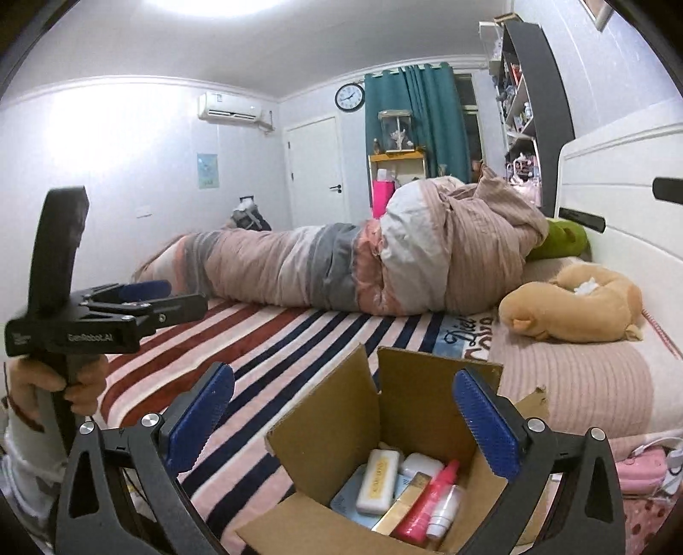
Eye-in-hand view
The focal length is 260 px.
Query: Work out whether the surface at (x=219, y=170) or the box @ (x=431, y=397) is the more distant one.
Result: The surface at (x=219, y=170).
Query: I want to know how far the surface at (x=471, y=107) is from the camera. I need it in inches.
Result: 84.9 in.
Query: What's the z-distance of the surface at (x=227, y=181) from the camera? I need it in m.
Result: 2.661 m.
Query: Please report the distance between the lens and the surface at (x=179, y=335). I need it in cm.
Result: 68.5 cm.
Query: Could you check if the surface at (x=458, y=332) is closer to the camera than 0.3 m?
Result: No.
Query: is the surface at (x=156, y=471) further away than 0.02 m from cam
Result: Yes.
